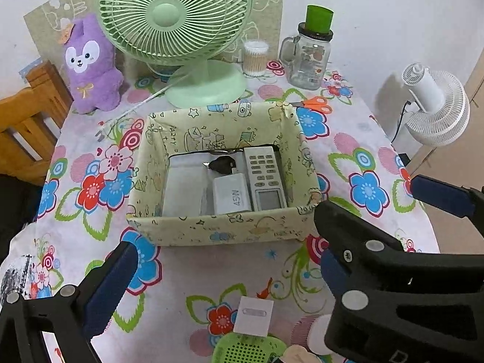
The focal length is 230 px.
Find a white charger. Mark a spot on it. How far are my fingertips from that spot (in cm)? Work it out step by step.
Where the fingertips would meet: at (227, 238), depth ≈ 13.1 cm
White charger: at (230, 189), depth ≈ 28.8 cm
Ahead = object depth − fingertip depth = 28.8 − 13.1 = 15.7 cm
Right of the fingertips ≈ 0.4 cm
Down from the fingertips ≈ -2.2 cm
Total distance = √(ahead² + right² + down²) = √(15.7² + 0.4² + (-2.2)²) = 15.9 cm
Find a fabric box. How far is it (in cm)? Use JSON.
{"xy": [242, 124], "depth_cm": 29.9}
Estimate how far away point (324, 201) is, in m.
0.10
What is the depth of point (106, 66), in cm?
36.8
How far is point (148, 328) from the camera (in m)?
0.23
